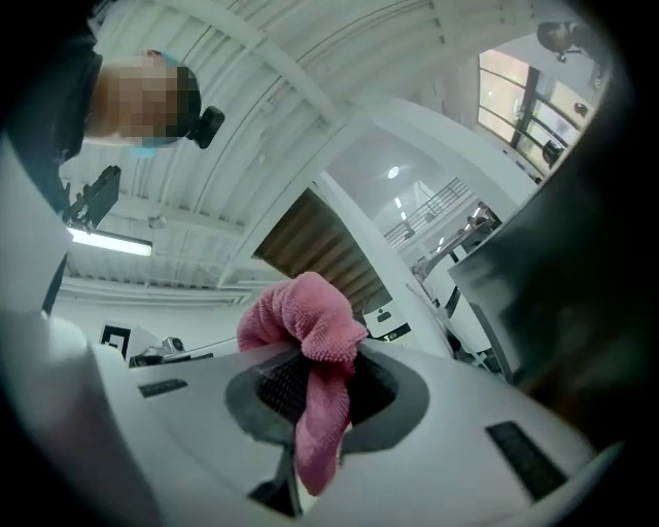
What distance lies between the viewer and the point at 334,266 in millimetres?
2586

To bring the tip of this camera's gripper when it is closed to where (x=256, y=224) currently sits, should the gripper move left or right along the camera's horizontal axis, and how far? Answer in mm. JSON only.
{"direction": "left", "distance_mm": 833}

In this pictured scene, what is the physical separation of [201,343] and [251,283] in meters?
1.360

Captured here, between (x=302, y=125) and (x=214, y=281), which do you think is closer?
(x=302, y=125)

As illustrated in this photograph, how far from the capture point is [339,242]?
2368 mm

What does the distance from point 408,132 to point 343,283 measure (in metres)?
2.366

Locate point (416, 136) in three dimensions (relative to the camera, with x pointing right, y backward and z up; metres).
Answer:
(0.663, -0.877, 0.925)

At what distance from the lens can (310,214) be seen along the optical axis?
80.88 inches

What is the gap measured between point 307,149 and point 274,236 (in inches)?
48.45

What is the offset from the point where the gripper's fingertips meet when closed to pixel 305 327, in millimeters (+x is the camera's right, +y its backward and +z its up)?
(-6, 21, 14)

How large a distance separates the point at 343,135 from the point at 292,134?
0.511 metres

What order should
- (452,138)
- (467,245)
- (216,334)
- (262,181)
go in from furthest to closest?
(216,334) → (262,181) → (467,245) → (452,138)

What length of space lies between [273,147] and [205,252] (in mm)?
1725

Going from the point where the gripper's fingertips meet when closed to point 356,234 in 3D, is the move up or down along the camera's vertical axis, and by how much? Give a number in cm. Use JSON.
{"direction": "up", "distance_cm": 26.6}

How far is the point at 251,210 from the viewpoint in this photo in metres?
1.844

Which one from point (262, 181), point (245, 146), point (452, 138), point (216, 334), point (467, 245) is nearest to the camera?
point (452, 138)

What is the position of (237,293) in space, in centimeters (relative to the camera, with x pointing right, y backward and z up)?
(-165.8, -260.7, -61.4)

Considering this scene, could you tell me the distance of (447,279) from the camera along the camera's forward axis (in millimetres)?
1033

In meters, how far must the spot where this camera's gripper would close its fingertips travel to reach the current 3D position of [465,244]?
1.346

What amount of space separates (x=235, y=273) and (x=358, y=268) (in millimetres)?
2098

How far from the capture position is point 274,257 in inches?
96.80

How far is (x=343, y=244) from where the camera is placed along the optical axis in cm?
236.3

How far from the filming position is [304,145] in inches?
55.10

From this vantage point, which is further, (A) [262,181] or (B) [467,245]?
(A) [262,181]

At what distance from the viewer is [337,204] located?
4.503 ft

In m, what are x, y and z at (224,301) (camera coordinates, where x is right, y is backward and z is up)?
(-1.990, -2.663, -0.788)

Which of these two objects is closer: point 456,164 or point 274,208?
point 456,164
